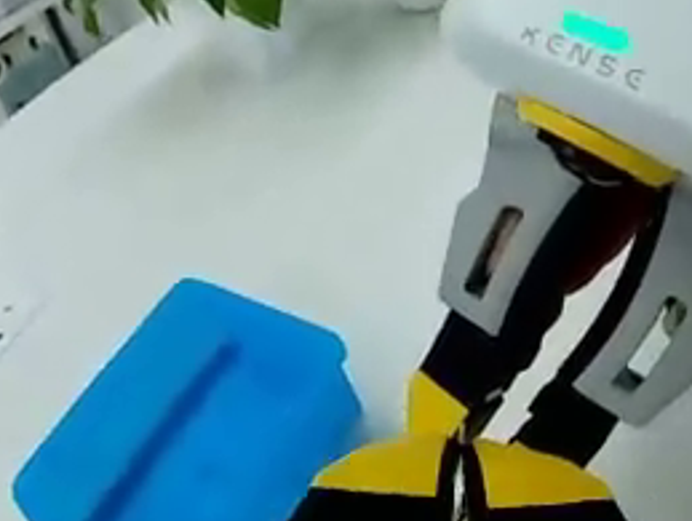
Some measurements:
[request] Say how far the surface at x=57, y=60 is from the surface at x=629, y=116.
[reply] 382.3 cm
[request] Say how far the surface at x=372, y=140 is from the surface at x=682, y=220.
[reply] 37.0 cm
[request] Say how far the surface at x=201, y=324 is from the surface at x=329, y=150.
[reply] 20.9 cm
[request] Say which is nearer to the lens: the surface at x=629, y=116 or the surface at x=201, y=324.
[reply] the surface at x=629, y=116
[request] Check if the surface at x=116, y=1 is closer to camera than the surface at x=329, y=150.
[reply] no
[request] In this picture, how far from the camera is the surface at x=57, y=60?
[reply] 314.0 cm
